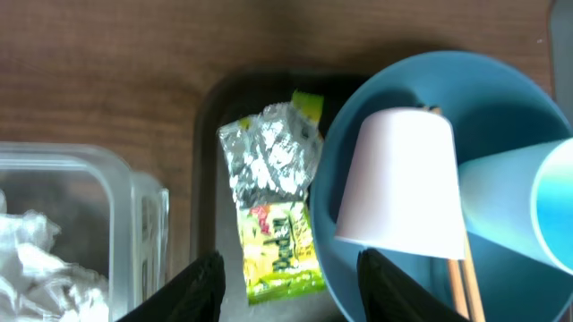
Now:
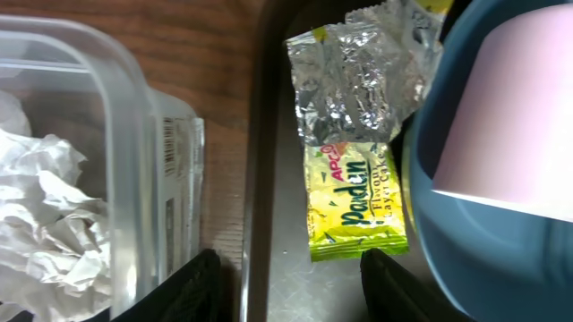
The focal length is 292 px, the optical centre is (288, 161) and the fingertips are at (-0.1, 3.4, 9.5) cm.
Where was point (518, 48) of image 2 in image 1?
[376, 136]
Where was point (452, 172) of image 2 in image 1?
[346, 223]
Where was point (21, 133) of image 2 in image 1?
[1, 214]
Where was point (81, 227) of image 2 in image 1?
[60, 290]
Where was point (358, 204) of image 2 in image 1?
[285, 252]
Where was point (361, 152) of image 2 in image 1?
[283, 210]
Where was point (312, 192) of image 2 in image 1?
[245, 246]
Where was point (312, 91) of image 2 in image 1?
[241, 166]
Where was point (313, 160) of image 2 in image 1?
[245, 220]
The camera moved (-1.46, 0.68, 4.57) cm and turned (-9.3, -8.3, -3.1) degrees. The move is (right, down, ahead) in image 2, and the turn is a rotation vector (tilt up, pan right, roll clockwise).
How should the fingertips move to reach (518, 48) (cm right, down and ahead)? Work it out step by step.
In image 1: (376, 136)
Lens distortion: small
Without the rotation = (376, 136) rotated by (9.3, 8.3, 3.1) degrees = (431, 91)
Parallax in x = 431 − 518 = -87 px
Pixels from centre = 431 − 288 = 143 px
Depth = (focal length × move right − pixels from centre × move ahead) / parallax = (292 × (-1.46) − 143 × 4.57) / (-87) = (-426.32 − 653.51) / (-87) = -1079.83 / (-87) = 12.4 cm
Right of the camera ≈ 9.9 cm
Down from the camera ≈ -4.9 cm
From the fingertips = (right, down, depth) − fingertips = (9.9, -4.9, 12.4) − (-0.1, 3.4, 9.5) = (10.0, -8.3, 2.9) cm
Between the fingers? no
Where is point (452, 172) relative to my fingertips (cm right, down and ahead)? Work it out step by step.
In image 1: (346, 223)
Lens distortion: small
Without the rotation = (346, 223) rotated by (9.3, 8.3, 3.1) degrees = (388, 180)
Parallax in x = 388 − 452 = -64 px
Pixels from centre = 388 − 288 = 100 px
Depth = (focal length × move right − pixels from centre × move ahead) / parallax = (292 × (-1.46) − 100 × 4.57) / (-64) = (-426.32 − 457) / (-64) = -883.32 / (-64) = 13.8 cm
Right of the camera = (x − centre x) × depth / focal length = (452 − 288) × 13.8 / 292 = 7.8 cm
Down from the camera = (y − centre y) × depth / focal length = (172 − 161) × 13.8 / 292 = 0.5 cm
From the fingertips = (right, down, depth) − fingertips = (7.8, 0.5, 13.8) − (-0.1, 3.4, 9.5) = (7.9, -2.9, 4.3) cm
Between the fingers? no
